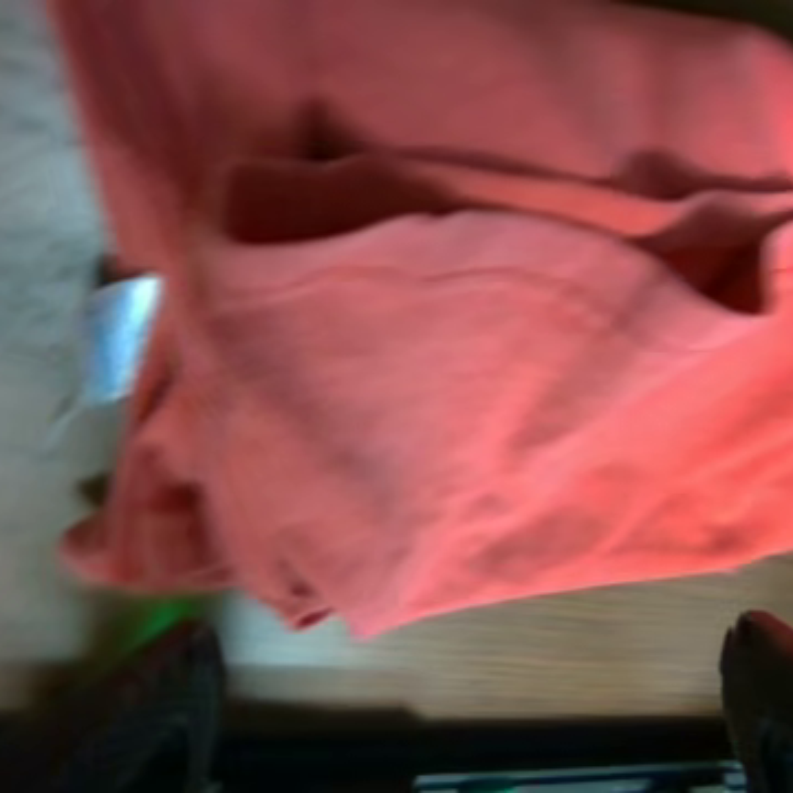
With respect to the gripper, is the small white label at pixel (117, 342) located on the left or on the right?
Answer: Horizontally, the small white label at pixel (117, 342) is offset from the gripper to the left.
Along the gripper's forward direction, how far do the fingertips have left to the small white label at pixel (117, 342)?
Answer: The gripper's remaining advance to be level with the small white label at pixel (117, 342) is 8.1 cm.
